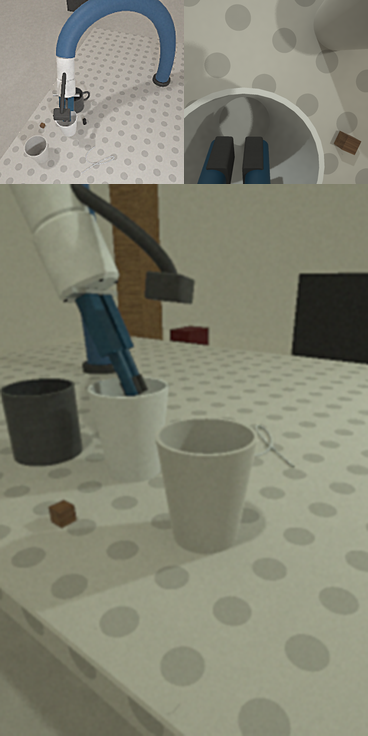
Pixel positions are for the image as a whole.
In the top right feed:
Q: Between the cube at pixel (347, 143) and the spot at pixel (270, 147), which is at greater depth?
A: The cube at pixel (347, 143) is further away.
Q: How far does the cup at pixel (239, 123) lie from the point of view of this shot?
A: I'd estimate 17.8 centimeters.
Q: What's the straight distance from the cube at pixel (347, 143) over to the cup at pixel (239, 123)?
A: Around 12.0 centimeters, point to point.
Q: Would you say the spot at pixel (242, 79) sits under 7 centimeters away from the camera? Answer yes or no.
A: No
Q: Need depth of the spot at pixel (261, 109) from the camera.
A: I'd estimate 18.1 centimeters.
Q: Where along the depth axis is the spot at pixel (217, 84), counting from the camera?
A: It's 17.4 centimeters away.
